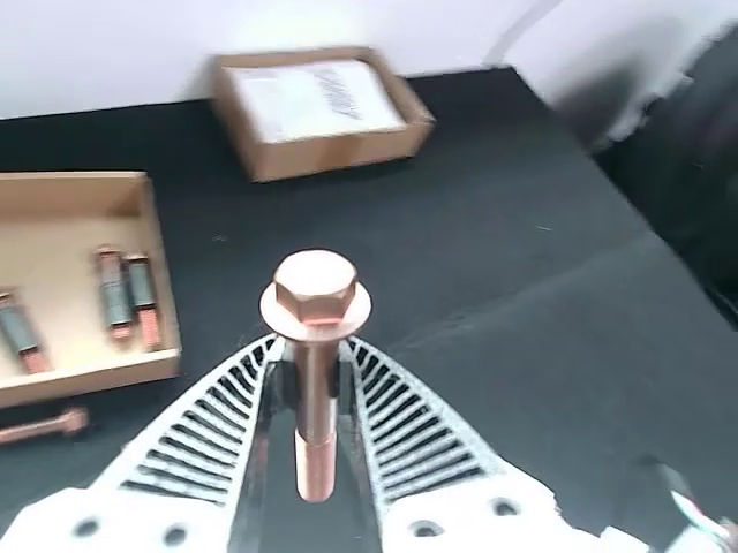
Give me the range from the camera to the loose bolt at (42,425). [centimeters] Roughly 32.4 cm.
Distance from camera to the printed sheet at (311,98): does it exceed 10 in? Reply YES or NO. YES.
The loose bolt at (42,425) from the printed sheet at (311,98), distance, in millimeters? Roughly 360 mm.
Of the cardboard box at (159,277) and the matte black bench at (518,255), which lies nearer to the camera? The cardboard box.
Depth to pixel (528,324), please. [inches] Roughly 20.2 in.
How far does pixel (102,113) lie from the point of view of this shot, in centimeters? Roughly 46.5 cm.
